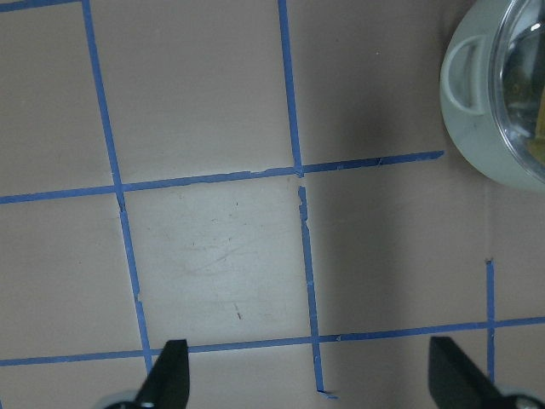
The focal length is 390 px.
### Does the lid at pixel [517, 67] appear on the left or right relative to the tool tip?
In the photo, the lid at pixel [517, 67] is found to the right of the gripper.

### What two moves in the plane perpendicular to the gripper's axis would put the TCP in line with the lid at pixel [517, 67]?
In the tool frame, pointing the fingers straight at the lid at pixel [517, 67] calls for a shift of 25.4 centimeters to the right and 17.8 centimeters up.

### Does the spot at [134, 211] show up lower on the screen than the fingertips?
No.

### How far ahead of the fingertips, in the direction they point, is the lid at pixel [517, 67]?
The gripper's remaining advance to be level with the lid at pixel [517, 67] is 30.0 centimeters.

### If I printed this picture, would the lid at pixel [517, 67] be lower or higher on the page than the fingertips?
The lid at pixel [517, 67] is higher in the picture.

